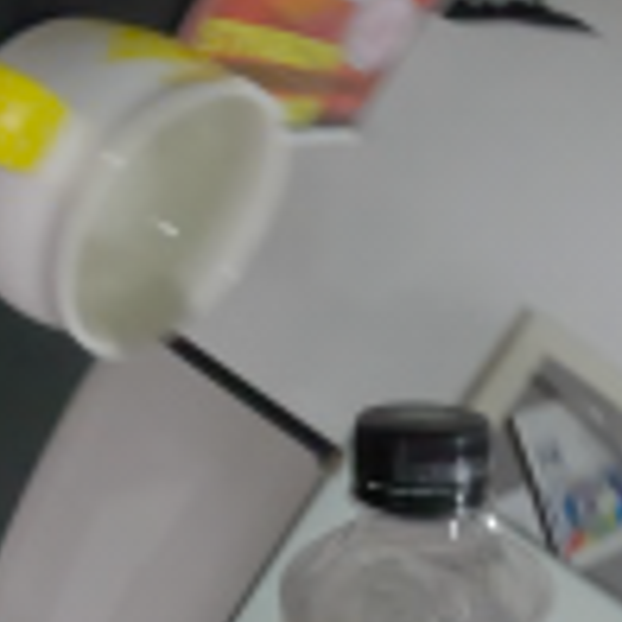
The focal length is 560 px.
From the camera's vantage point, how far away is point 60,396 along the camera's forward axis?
27.5cm

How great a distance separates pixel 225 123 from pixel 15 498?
23.7 cm

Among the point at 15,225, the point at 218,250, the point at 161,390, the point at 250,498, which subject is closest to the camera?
the point at 15,225

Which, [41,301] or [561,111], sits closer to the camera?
[41,301]

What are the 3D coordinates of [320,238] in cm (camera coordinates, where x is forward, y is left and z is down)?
(109.4, -1.5, -14.5)

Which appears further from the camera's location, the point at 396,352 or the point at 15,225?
the point at 396,352

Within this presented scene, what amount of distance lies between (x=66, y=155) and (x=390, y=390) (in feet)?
3.035

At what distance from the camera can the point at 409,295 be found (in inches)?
40.80

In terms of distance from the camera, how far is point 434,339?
100.6 cm

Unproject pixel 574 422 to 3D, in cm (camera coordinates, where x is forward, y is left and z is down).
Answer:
(90.7, -47.2, 18.6)

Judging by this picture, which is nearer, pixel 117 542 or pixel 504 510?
pixel 504 510

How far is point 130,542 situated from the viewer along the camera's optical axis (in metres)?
0.996

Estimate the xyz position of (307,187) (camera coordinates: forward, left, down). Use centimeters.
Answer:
(113.2, 1.4, -25.8)

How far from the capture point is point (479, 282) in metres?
1.024

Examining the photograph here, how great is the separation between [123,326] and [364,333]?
2.902ft

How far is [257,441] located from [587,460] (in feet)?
1.999

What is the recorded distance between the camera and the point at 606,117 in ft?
3.593

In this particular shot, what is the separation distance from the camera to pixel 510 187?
1.071 metres

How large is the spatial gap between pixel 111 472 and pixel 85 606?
0.293m

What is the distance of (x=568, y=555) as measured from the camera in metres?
0.839

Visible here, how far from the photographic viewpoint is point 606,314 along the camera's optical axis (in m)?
0.972

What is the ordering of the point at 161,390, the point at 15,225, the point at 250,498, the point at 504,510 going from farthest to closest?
1. the point at 161,390
2. the point at 250,498
3. the point at 504,510
4. the point at 15,225

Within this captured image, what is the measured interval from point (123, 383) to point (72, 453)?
18.4 cm
